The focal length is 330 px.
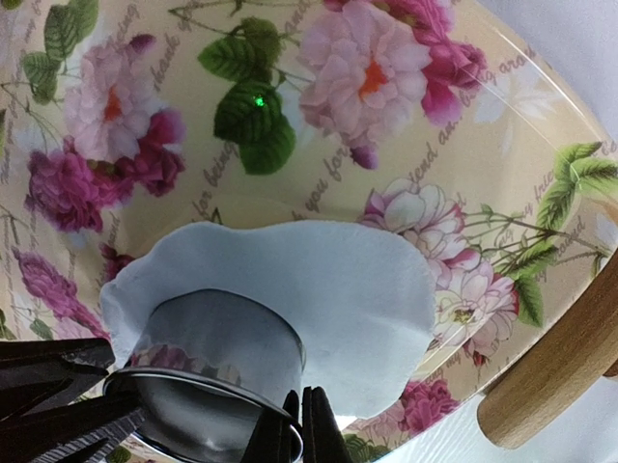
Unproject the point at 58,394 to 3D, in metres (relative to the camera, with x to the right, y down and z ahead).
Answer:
(-0.069, 0.046, 0.069)

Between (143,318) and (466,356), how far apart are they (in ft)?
0.372

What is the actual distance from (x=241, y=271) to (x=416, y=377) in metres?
0.079

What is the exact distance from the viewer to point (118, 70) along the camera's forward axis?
6.9cm

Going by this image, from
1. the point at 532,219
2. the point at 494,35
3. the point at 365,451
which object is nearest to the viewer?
the point at 494,35

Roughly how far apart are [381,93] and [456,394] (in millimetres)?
105

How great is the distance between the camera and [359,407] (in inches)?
4.20

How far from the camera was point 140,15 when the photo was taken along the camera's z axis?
63 mm

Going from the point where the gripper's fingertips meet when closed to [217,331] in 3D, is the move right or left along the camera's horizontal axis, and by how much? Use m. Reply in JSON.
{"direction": "left", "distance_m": 0.025}

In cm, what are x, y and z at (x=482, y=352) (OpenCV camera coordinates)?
(6.3, 4.2, 10.0)

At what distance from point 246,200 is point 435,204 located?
0.049m

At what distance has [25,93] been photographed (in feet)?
0.234

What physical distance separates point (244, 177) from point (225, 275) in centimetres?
2.9

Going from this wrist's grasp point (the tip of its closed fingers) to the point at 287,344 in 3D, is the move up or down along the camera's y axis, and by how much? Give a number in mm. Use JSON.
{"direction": "up", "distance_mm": 18}

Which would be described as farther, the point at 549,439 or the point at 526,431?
the point at 549,439

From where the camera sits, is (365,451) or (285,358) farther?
(365,451)

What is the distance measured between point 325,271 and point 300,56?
55mm

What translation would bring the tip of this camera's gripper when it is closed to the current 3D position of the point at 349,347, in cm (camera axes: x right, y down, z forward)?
(1.2, -1.5, 0.5)

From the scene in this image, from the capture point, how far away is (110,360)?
88 millimetres

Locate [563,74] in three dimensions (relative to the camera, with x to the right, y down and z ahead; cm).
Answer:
(7.0, -4.2, 6.3)

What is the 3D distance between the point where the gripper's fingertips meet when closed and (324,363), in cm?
1.3

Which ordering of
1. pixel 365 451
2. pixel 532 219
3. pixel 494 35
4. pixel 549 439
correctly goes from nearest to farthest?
pixel 494 35
pixel 532 219
pixel 365 451
pixel 549 439

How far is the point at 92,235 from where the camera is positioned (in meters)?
0.093

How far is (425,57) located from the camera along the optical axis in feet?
0.214

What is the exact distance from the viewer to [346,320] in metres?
0.095

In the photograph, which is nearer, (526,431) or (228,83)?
(228,83)

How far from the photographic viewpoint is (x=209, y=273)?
9.2 centimetres
